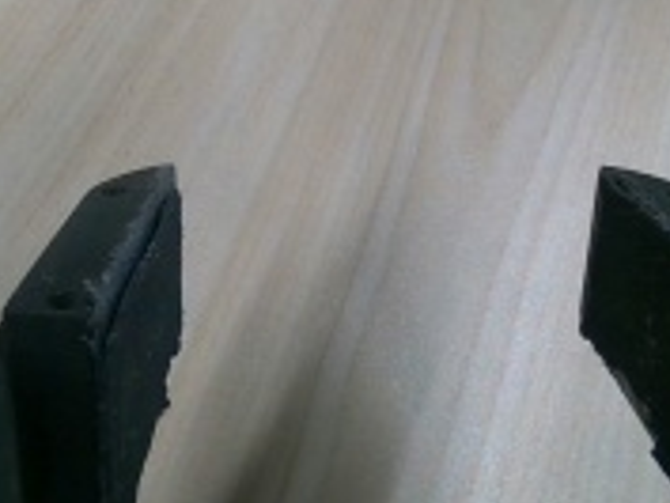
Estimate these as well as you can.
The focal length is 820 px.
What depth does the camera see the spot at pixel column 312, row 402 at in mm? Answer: 136mm
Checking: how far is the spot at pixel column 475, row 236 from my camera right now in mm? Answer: 153mm
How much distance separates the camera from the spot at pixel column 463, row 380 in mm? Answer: 143mm
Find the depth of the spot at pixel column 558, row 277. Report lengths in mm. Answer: 154mm
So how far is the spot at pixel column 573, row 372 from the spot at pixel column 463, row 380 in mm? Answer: 21mm
